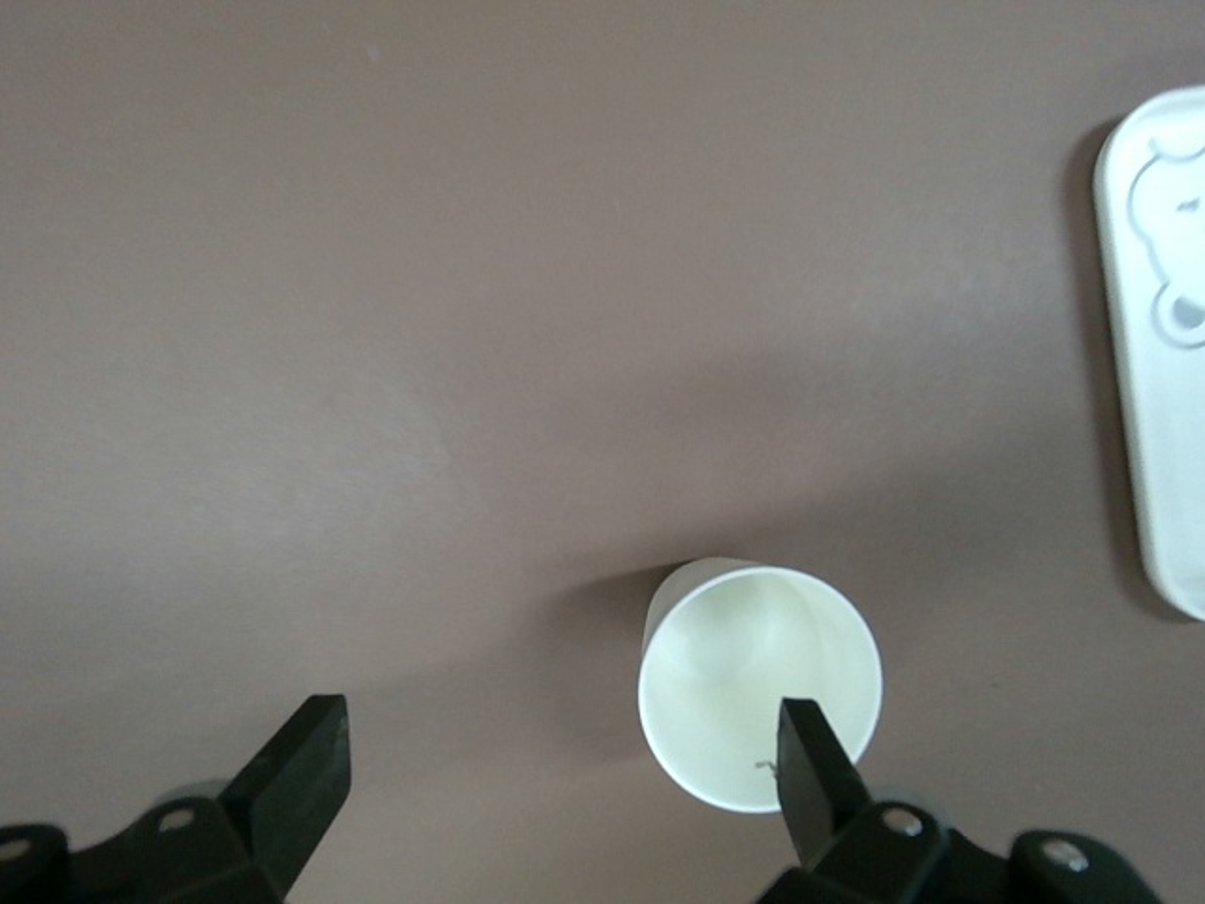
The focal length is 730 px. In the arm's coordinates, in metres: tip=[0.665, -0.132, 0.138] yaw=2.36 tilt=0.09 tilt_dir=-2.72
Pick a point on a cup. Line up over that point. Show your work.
Cup: pixel (742, 677)
Going straight down, the gripper lands at: (573, 607)
Gap right in the picture ~ 0.071 m
Gap up in the picture ~ -0.031 m
Picture right, in the arm's axes = (cos(yaw), sin(yaw)) = (cos(2.36), sin(2.36)) = (-0.710, 0.704)
Picture up, in the arm's axes = (-sin(yaw), cos(yaw)) = (-0.704, -0.710)
Move = gap right * picture right + gap up * picture up = 0.071 * (-0.710, 0.704) + (-0.031) * (-0.704, -0.710) = (-0.029, 0.072) m
Target = tip + move = (0.665, -0.132) + (-0.029, 0.072) = (0.636, -0.060) m
Distance to move = sqrt((-0.029)**2 + 0.072**2) = 0.078 m
Lined up before the move (within 0.02 m)? 0.078 >= 0.02, so no
